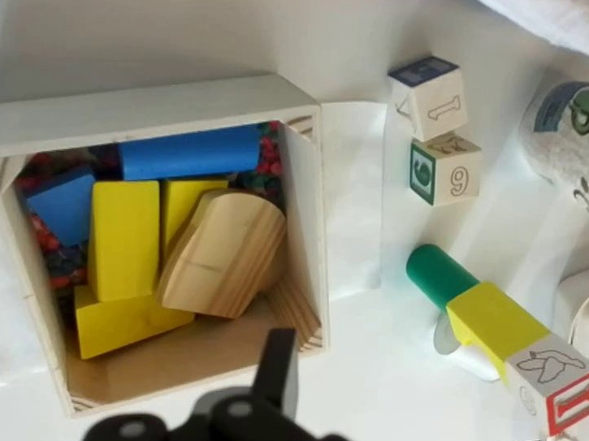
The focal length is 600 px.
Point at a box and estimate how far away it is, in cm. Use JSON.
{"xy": [148, 115], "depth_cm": 24.0}
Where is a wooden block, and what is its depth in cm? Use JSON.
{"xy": [224, 253], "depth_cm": 30.4}
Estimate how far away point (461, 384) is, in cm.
47.5
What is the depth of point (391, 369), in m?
0.43
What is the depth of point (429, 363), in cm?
44.7
